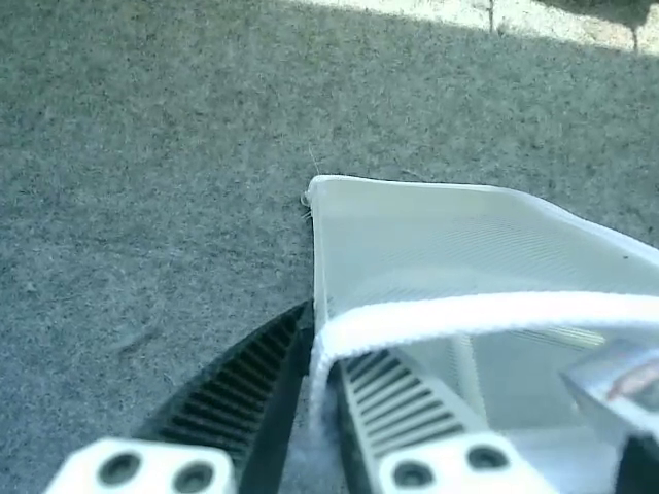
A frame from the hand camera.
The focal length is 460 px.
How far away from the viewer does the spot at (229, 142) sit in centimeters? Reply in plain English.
About 30.5 cm.
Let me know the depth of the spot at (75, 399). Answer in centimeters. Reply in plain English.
It's about 28.6 cm away.
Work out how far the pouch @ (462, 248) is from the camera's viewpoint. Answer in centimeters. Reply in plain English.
About 27.5 cm.
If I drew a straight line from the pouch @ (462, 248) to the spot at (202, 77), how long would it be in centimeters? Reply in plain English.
Around 20.2 cm.
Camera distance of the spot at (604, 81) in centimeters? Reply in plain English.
30.8 cm or so.
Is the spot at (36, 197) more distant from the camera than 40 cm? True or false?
False.
